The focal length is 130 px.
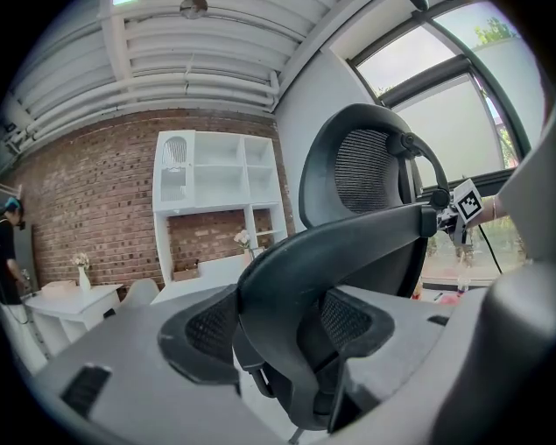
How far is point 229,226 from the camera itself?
1.25 metres

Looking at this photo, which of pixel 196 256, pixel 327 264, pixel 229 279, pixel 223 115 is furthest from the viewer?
pixel 223 115

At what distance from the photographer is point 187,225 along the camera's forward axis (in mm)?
1072

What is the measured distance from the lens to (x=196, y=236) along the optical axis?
110.2 cm

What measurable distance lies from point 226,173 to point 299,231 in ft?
3.32

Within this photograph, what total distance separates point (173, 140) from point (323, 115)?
127.9 centimetres

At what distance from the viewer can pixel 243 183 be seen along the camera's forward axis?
1.07m

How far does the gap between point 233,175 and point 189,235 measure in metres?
0.68

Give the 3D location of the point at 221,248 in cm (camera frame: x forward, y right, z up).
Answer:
(120.1, -53.5, -24.8)

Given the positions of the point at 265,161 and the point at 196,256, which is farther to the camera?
the point at 265,161

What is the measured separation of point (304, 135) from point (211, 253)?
59.14 inches

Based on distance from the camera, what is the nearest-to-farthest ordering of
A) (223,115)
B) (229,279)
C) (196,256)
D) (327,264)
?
(327,264) < (229,279) < (196,256) < (223,115)

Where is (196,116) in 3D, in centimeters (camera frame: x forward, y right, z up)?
(112.3, -93.8, 121.3)

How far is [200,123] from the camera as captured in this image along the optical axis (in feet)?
3.76

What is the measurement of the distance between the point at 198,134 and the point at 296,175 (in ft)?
3.46

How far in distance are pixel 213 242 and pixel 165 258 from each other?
1.440ft

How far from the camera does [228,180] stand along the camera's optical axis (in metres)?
1.19

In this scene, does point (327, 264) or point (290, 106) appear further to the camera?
point (290, 106)

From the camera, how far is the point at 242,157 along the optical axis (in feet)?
3.47

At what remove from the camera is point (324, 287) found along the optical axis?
7.8 centimetres

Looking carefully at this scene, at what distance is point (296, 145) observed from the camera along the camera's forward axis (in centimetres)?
134.9

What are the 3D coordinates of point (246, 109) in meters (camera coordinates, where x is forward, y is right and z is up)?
(1.361, -0.409, 1.440)

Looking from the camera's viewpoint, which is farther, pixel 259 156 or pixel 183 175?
pixel 259 156
